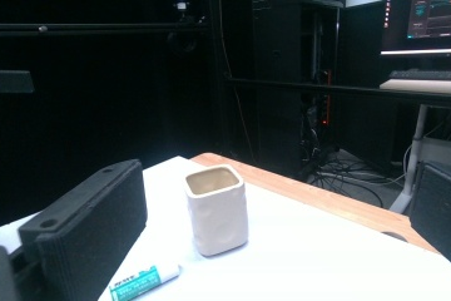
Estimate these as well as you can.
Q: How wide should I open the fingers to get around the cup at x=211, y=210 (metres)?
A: 0.079m
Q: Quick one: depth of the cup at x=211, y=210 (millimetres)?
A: 366mm
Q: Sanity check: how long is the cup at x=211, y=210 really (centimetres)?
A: 12.7cm
